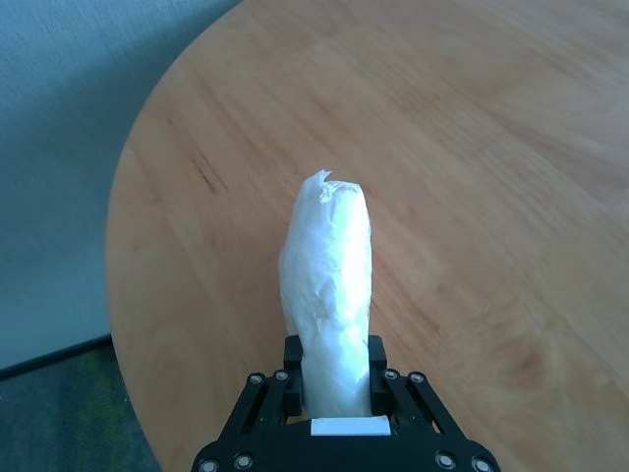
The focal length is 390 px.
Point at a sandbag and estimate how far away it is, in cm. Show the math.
Pixel: (328, 285)
Endpoints: (280, 293), (371, 293)
Size in pixels = 371 - 280 = 91 px
Actual size ≈ 4.1 cm
Distance = focal length × actual size / size in pixels = 390 × 4.1 / 91 = 17.6 cm
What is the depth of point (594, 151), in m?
0.251
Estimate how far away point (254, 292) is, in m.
0.221
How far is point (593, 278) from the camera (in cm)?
21.0
